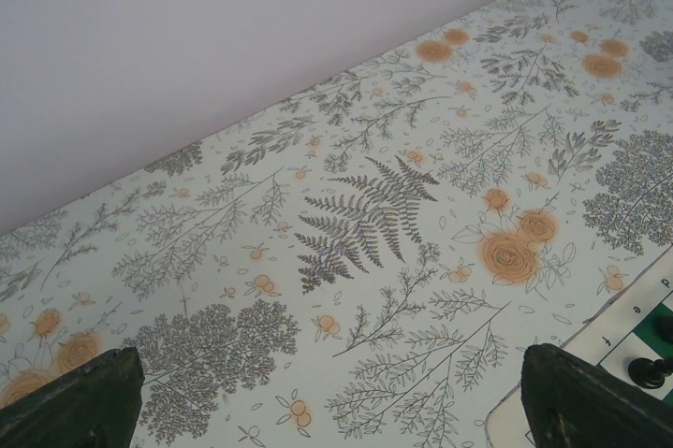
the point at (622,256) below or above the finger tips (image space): above
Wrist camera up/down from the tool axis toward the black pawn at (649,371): down
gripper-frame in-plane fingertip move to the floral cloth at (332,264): right: 0.4 cm, then down: 9.3 cm
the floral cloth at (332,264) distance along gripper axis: 20.5 cm
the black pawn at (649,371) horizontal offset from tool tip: right: 20.9 cm
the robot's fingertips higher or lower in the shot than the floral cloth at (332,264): lower
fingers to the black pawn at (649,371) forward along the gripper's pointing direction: 12.6 cm
